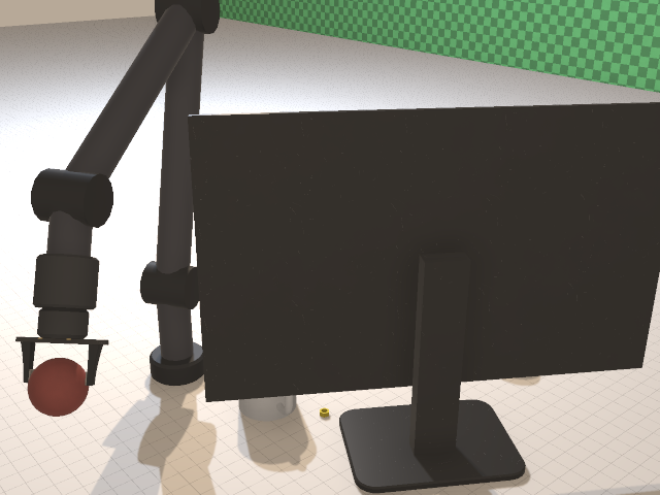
Q1. the depth at the monitor at <428, 263> in cm?
A1. Approximately 91 cm.

Q2. How far does the camera sit from the ball at <58, 387> in cm?
A2. Approximately 87 cm.

Q3. Depth to point <429, 481>, please. Answer in cm.
A3. Approximately 96 cm.

